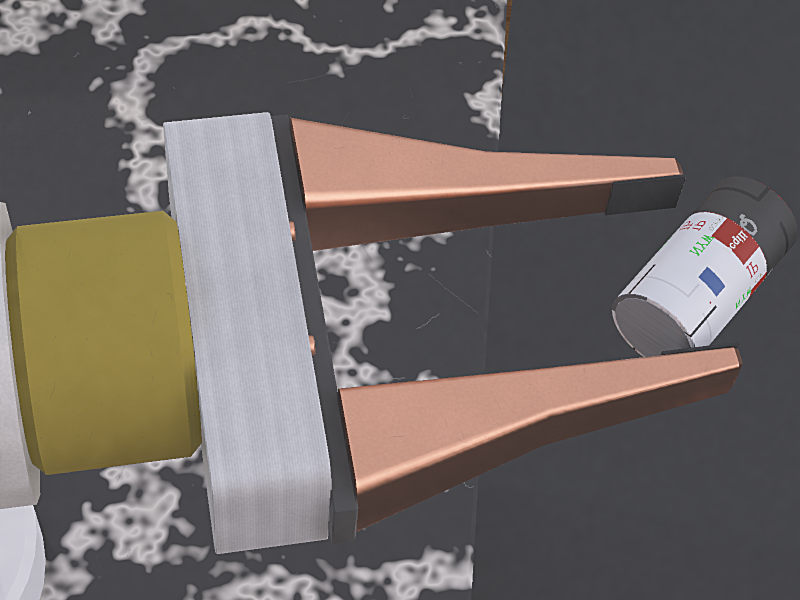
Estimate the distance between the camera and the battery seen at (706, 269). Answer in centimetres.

46.0

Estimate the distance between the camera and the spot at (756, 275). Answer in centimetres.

46.9

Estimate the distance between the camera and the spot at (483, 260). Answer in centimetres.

88.2

